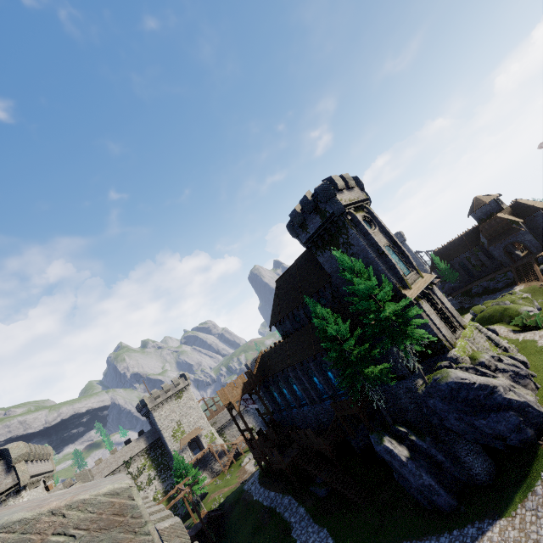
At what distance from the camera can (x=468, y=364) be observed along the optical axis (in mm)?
22562

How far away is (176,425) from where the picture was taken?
6222 cm

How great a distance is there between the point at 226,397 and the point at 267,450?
9567mm

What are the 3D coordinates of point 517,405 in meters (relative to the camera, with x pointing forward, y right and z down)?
(19.11, 17.35, 9.47)

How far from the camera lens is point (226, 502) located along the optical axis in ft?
136

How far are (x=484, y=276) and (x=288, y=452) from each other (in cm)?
5101

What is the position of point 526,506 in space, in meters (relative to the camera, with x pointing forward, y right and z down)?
(17.02, 15.98, 14.70)

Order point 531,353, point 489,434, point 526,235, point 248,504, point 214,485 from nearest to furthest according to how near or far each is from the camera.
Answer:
point 489,434 → point 531,353 → point 248,504 → point 526,235 → point 214,485

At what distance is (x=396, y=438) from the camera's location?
2358cm

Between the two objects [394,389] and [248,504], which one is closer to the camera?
[394,389]

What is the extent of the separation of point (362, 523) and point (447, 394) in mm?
14969

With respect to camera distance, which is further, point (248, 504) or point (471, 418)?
point (248, 504)

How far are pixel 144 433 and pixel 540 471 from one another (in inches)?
2644

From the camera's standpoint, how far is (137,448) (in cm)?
5897

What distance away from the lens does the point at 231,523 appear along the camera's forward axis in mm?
36500

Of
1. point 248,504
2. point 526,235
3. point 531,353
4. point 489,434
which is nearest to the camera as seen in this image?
point 489,434

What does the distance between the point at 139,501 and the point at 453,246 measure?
7062 centimetres

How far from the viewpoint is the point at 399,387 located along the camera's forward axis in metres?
25.6

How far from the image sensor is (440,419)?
21.8 metres

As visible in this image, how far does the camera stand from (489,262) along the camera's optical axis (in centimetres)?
5488

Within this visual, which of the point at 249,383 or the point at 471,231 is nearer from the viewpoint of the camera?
the point at 249,383

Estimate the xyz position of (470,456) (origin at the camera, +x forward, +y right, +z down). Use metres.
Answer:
(21.27, 15.58, 14.52)

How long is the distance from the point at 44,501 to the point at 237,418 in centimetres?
7676
